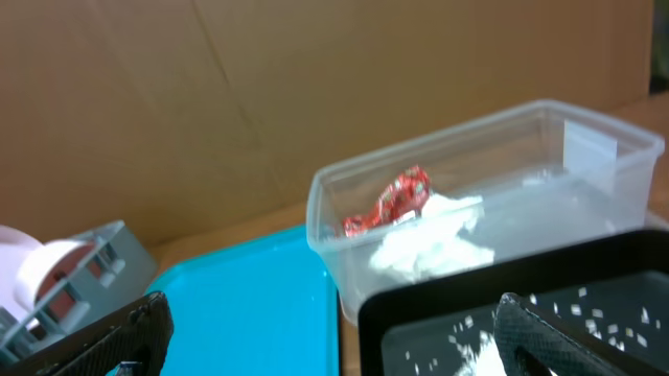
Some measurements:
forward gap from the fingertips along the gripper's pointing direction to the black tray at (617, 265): 16.4 centimetres.
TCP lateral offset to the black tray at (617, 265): Right: 24.4 centimetres.
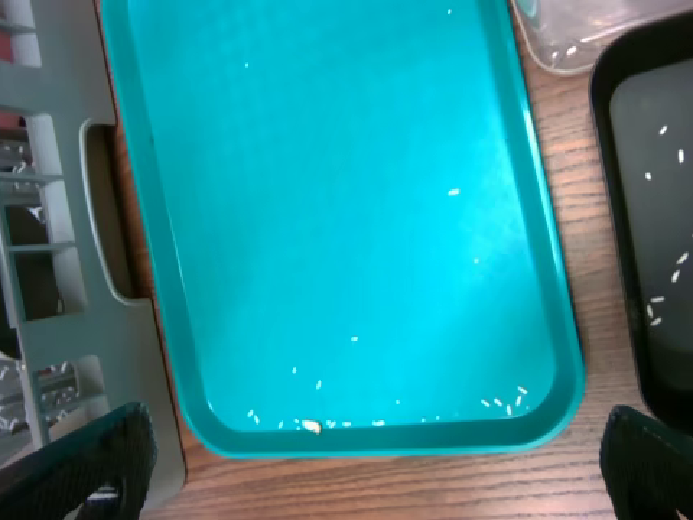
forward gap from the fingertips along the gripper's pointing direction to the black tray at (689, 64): 17.8 centimetres.
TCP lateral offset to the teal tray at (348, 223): Left: 1.9 centimetres.
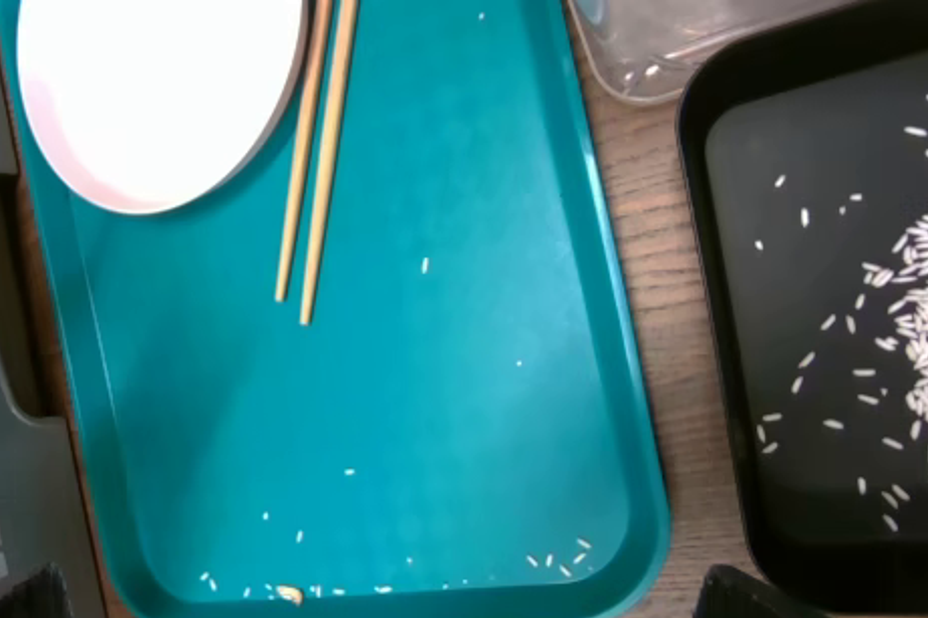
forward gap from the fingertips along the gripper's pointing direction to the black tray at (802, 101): 17.8 centimetres.
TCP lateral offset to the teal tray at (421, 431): Right: 1.8 centimetres.
